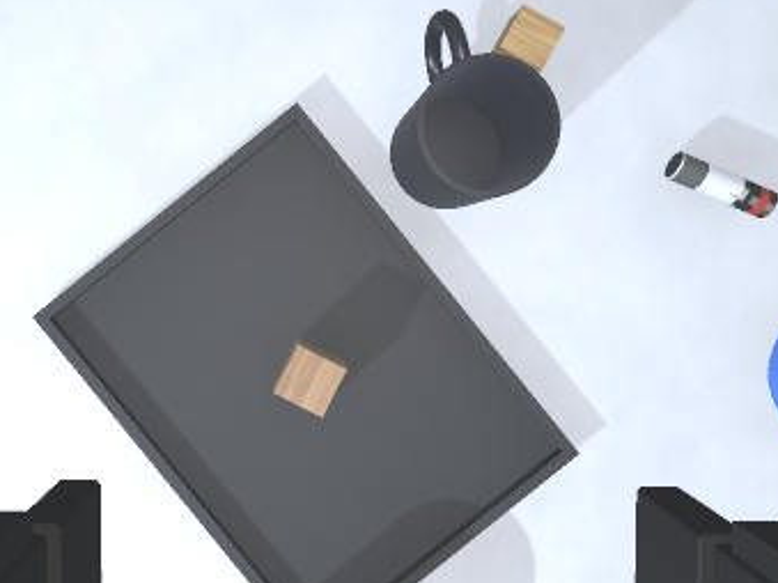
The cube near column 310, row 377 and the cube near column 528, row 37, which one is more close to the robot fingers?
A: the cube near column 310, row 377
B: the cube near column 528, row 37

A

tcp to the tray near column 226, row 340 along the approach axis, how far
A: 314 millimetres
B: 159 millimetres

A

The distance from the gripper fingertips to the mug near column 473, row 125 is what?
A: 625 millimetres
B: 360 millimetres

B

